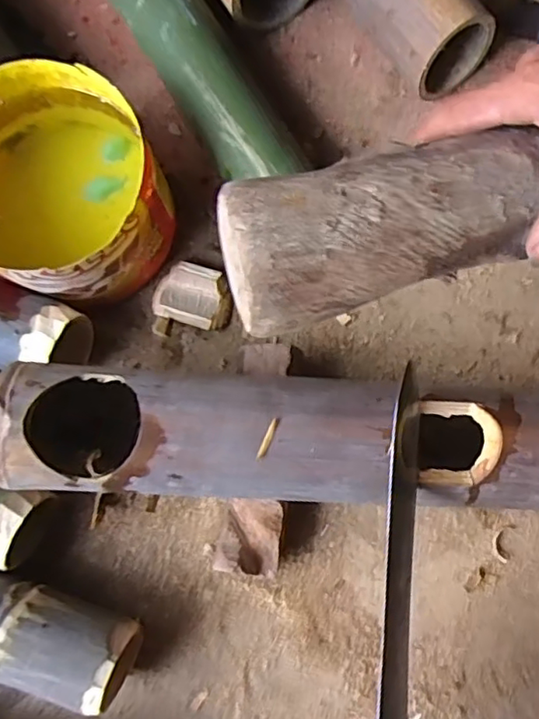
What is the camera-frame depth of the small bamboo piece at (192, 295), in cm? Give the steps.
Opposite edges: (155, 287), (232, 309)
Physical size across the line of sight ~ 6.4 cm
Size in the image = sqrt((232 - 155)**2 + (309 - 287)**2) = 80 px
Focal length ~ 620 px
Distance from the camera = focal length * physical size / size in the image = 620 * 6.4 / 80 = 49.6 cm
